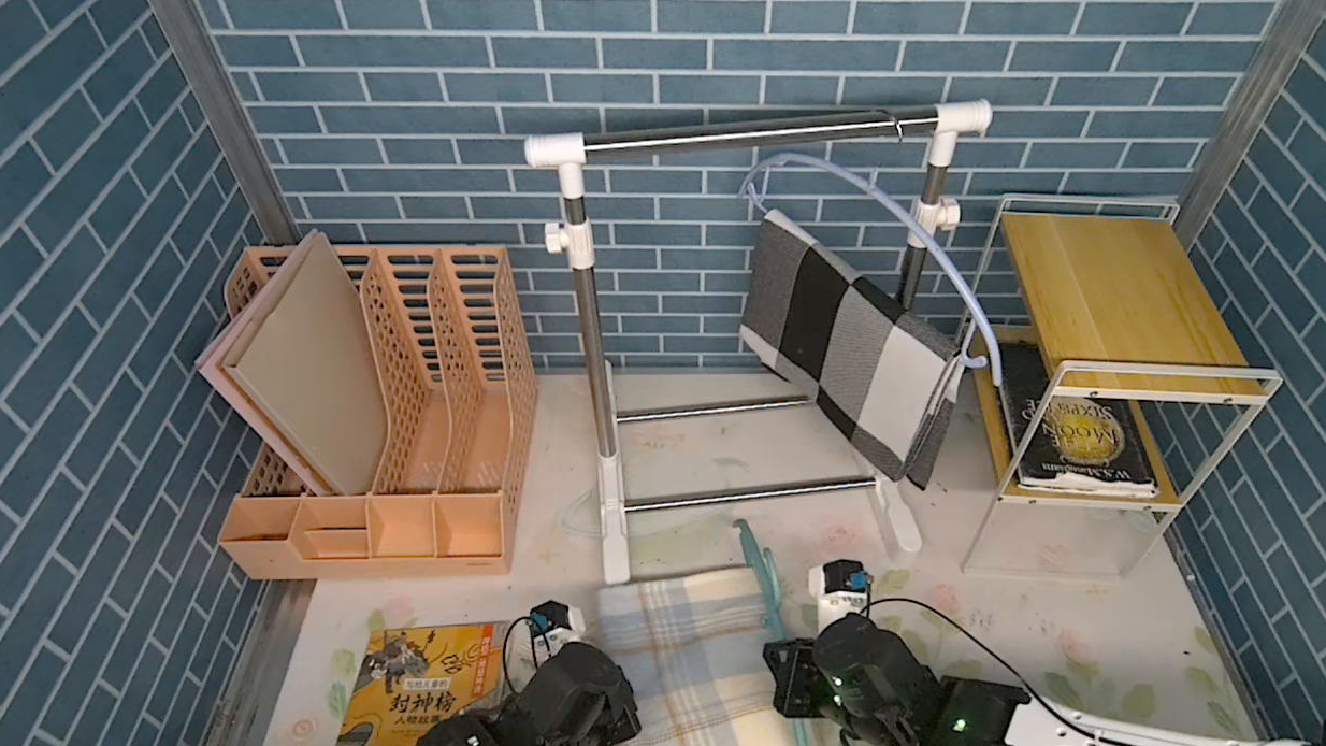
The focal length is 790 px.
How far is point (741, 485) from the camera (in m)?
1.11
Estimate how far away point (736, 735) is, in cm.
81.0
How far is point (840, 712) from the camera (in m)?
0.69
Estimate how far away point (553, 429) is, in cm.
115.8
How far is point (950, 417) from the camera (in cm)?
89.5
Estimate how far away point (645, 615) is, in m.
0.90
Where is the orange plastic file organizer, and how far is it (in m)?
(456, 425), 1.056 m
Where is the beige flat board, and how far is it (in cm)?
(316, 379), 101.8 cm
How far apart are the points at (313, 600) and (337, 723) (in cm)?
17.3
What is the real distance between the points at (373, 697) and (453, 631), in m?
0.11
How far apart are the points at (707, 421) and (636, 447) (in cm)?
11.2
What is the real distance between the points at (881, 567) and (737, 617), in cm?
22.4
